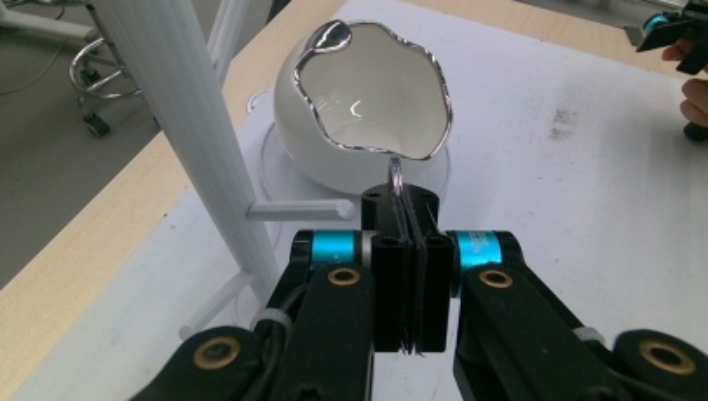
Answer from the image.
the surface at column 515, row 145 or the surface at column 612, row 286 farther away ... surface at column 515, row 145
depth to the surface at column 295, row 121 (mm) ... 246
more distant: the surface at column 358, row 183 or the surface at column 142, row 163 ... surface at column 142, row 163
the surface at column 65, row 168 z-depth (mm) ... 1107
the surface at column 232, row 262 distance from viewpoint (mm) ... 288
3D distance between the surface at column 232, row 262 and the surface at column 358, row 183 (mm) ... 114
